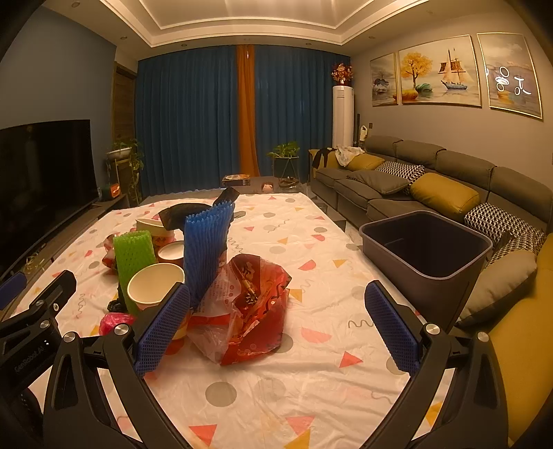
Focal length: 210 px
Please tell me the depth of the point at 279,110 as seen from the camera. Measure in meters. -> 2.939 m
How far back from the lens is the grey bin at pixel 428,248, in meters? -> 0.383 m
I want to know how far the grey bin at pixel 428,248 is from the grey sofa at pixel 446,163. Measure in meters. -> 1.636 m
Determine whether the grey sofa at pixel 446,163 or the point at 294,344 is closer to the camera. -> the point at 294,344
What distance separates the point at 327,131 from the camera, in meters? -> 3.195 m
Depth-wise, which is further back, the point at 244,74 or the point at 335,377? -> the point at 244,74
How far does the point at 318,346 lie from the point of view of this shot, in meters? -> 0.216 m
